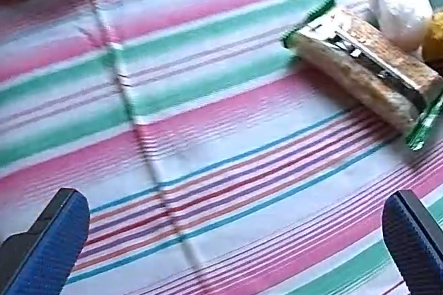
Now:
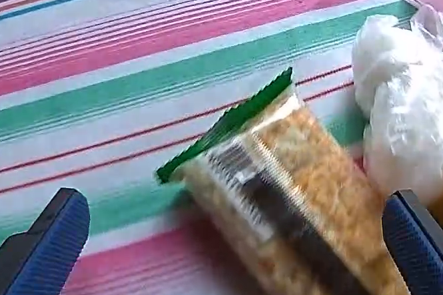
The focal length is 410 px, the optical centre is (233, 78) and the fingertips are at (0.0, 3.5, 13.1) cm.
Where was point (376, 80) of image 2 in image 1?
out of view
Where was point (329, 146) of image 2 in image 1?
[362, 21]
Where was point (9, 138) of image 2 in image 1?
[189, 43]
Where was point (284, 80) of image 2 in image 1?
[333, 1]
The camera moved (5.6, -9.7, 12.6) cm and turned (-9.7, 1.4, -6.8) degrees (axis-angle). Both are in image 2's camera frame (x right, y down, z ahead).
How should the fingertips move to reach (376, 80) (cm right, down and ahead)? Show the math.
Same point in image 1: out of view, so can't triangulate
Depth by eye: about 14.2 cm
Right of the camera: about 5.2 cm
Down from the camera: about 0.1 cm
Offset = (right, down, depth) - fingertips = (5.2, 0.1, 14.2) - (0.0, 3.5, 13.1) = (5.2, -3.4, 1.1) cm
Would the fingertips close on that exact spot? no
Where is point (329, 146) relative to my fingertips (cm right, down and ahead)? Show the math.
Same point in image 1: (362, 21)
Lens distortion: small
Corrected for the turn = (362, 21) rotated by (9.7, -1.4, 6.8) degrees = (366, -35)
Disparity in y = -35 - 146 = -181 px
Pixels from centre = -35 - 78 = -113 px
Depth = (focal length * move down - pixels from centre * move ahead) / disparity = (410 * (-9.7) - (-113) * 12.6) / (-181) = (-3977 - (-1423.8)) / (-181) = -2553.2 / (-181) = 14.1 cm
Right of the camera = (x - centre x) * depth / focal length = (329 - 233) * 14.1 / 410 = 3.3 cm
Down from the camera = (y - centre y) * depth / focal length = (146 - 78) * 14.1 / 410 = 2.3 cm
Offset = (right, down, depth) - fingertips = (3.3, 2.3, 14.1) - (0.0, 3.5, 13.1) = (3.3, -1.2, 1.0) cm
Would the fingertips close on that exact spot? maybe
